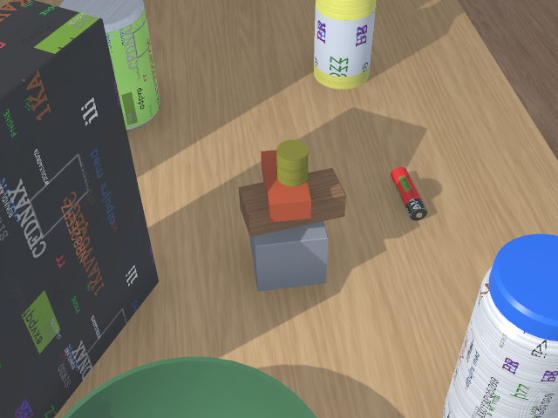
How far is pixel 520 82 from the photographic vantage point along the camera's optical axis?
202.3cm

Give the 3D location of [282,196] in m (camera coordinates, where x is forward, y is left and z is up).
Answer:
(0.459, -0.002, 0.008)

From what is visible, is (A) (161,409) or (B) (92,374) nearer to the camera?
(A) (161,409)

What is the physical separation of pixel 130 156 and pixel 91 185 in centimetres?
3.7

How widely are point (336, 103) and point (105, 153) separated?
316 mm

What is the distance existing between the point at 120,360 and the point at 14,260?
14.1 centimetres

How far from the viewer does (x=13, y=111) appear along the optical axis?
1.080 feet

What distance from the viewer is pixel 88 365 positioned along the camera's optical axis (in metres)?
0.468

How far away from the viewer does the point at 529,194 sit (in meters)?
0.585

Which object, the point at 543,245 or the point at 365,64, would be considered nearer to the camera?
the point at 543,245

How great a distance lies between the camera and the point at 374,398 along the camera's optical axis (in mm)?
456

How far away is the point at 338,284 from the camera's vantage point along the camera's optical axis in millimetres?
522

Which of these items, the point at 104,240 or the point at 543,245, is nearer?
the point at 543,245

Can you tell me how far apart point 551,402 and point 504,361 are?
0.040 metres

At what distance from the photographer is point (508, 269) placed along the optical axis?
1.109 ft

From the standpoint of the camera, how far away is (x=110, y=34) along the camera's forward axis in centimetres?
57.4

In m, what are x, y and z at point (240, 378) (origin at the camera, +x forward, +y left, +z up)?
(0.407, 0.022, -0.098)
